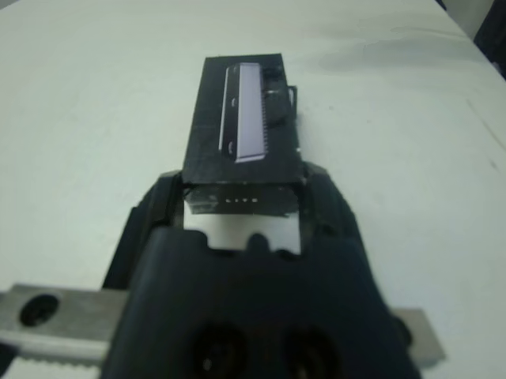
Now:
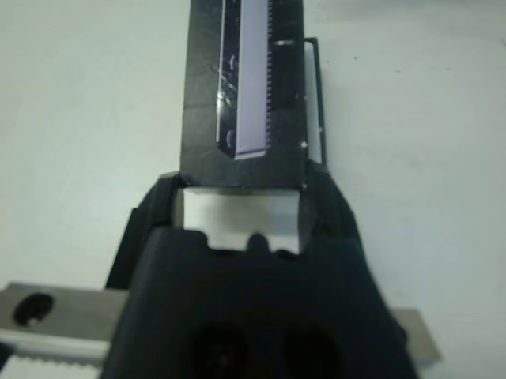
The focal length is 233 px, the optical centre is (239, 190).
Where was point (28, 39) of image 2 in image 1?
[67, 73]
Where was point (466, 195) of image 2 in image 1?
[433, 232]
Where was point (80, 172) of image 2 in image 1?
[82, 178]
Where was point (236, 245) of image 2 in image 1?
hidden
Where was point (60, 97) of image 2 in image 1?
[82, 118]
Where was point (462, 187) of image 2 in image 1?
[429, 224]
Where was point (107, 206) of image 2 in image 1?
[99, 209]
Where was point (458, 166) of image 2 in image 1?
[425, 205]
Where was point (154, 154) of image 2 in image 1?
[151, 170]
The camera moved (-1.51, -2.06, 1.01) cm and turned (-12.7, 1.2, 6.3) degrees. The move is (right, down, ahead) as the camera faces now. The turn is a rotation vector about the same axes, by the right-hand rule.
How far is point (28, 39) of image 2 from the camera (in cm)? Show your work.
In image 1: (67, 73)
Lens distortion: too large to triangulate
Depth by eye: about 20.7 cm
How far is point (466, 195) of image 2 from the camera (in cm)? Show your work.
In image 1: (433, 232)
Lens distortion: small
With the camera's turn undone = (433, 232) rotated by (12.7, -1.2, -6.3) degrees = (424, 159)
Disparity in x = 424 - 466 = -42 px
Pixels from centre = 424 - 239 = 185 px
Depth = (focal length * move right - pixels from centre * move ahead) / disparity = (233 * (-1.51) - 185 * 1.01) / (-42) = (-351.83 - 186.85) / (-42) = -538.68 / (-42) = 12.8 cm
